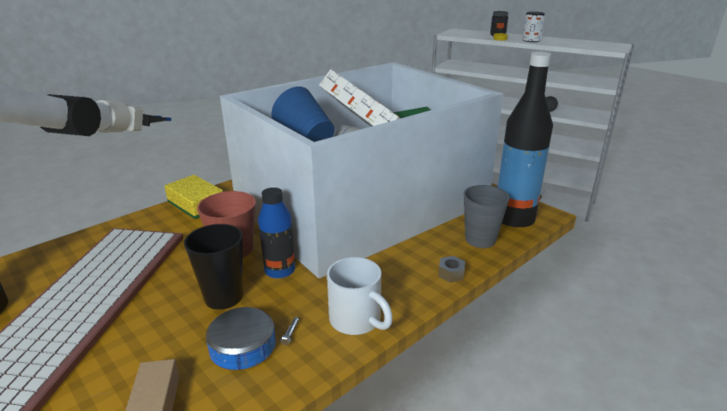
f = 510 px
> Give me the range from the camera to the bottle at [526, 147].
843 mm
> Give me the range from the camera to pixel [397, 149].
783 mm
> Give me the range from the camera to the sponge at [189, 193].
957 mm
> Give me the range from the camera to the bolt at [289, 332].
669 mm
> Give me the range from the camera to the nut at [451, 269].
772 mm
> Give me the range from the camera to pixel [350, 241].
797 mm
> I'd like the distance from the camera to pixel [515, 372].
1479 mm
